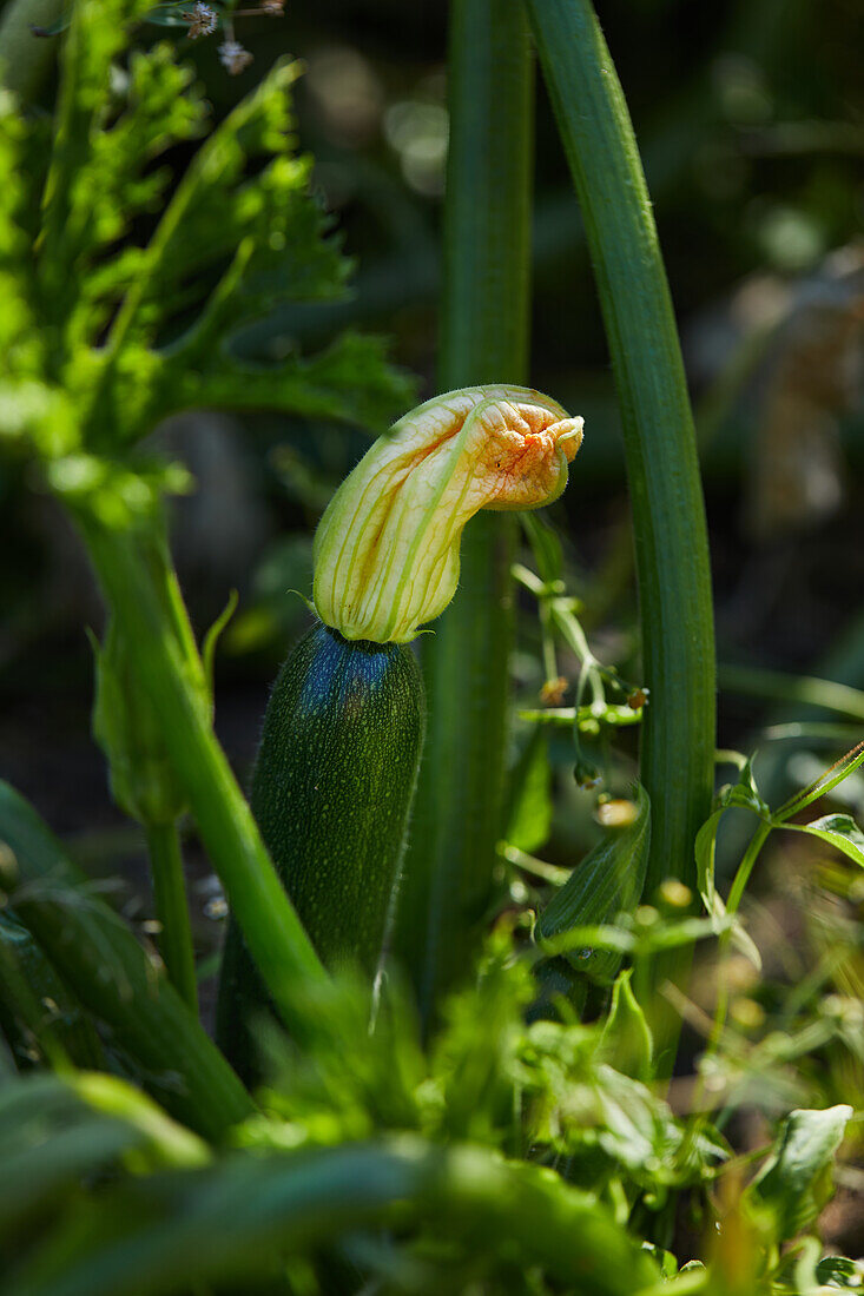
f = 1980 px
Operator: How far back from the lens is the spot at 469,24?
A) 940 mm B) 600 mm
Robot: B)
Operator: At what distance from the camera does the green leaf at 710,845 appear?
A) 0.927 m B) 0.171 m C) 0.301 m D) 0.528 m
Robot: D)
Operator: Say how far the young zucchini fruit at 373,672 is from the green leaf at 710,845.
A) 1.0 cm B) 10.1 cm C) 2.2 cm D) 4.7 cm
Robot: B)
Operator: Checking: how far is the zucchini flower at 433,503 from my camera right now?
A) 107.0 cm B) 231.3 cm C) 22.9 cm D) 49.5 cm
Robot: D)
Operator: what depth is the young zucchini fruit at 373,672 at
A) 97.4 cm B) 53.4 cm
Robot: B)
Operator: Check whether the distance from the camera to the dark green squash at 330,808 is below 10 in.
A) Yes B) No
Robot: B)
